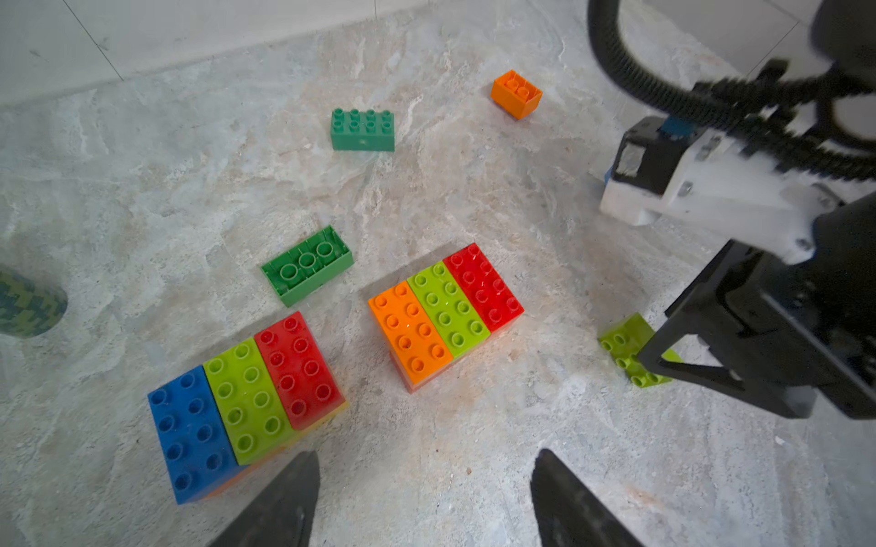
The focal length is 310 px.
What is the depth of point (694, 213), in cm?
16.5
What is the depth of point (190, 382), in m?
0.18
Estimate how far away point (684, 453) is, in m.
0.22
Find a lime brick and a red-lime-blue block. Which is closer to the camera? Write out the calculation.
Lime brick: at (457, 322), depth ≈ 21.1 cm
Red-lime-blue block: at (196, 445), depth ≈ 17.0 cm
Comparison: 17.0 < 21.1
Closer: red-lime-blue block
